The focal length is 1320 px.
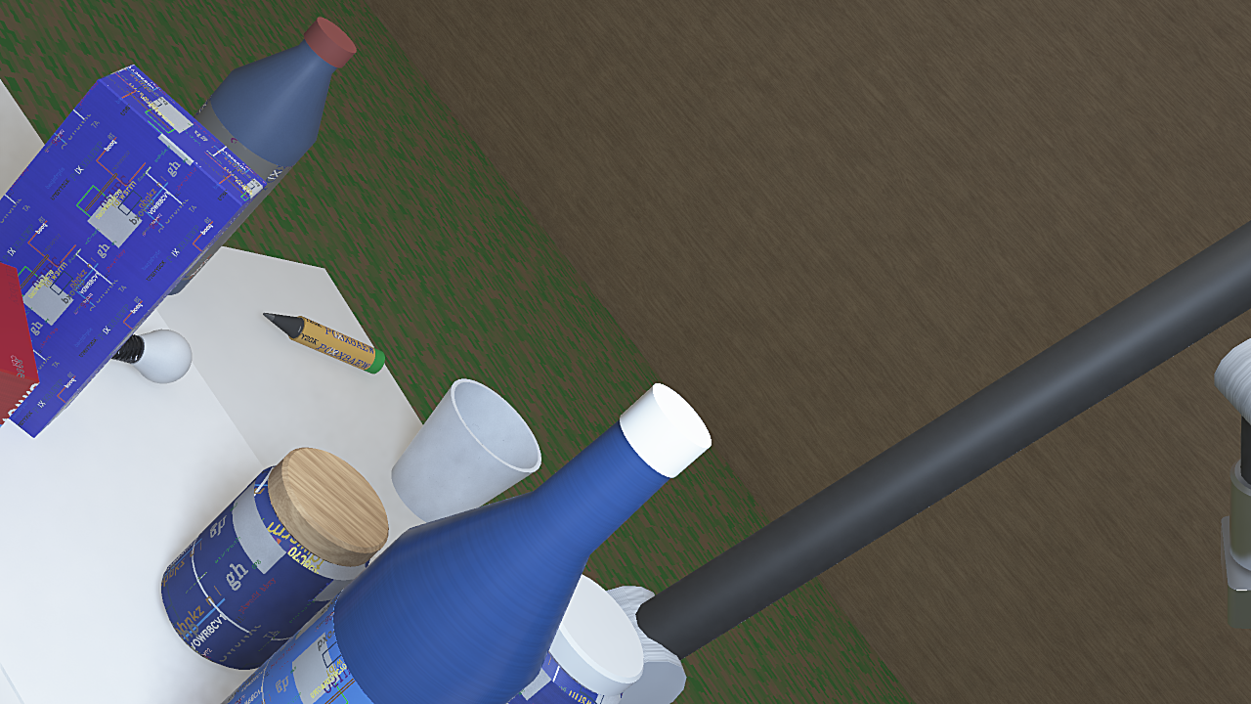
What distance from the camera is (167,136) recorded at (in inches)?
24.17

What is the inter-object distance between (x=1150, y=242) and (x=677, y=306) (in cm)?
131.7

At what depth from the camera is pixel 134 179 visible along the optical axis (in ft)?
2.036

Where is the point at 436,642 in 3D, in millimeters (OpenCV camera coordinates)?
(-68, 105, 475)

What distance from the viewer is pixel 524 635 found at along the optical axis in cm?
48.4

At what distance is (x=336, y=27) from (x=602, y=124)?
10.656 feet

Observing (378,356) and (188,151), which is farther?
(378,356)

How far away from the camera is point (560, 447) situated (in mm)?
3055

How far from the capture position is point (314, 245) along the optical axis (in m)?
2.824

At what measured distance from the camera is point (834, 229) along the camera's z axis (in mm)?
3738

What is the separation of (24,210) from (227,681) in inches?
9.83

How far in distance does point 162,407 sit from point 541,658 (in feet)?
1.224

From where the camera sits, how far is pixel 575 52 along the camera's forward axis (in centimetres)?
406.1

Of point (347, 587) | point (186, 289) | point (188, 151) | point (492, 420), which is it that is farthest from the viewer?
point (492, 420)

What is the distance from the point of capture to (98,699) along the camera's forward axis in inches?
23.31

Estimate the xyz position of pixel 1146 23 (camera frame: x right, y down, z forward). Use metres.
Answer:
(1.348, -0.848, 3.410)

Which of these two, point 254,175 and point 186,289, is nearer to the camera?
point 254,175

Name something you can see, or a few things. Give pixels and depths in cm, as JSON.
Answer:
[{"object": "cup", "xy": [458, 460], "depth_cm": 87.8}, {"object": "box", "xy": [111, 228], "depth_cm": 63.0}]
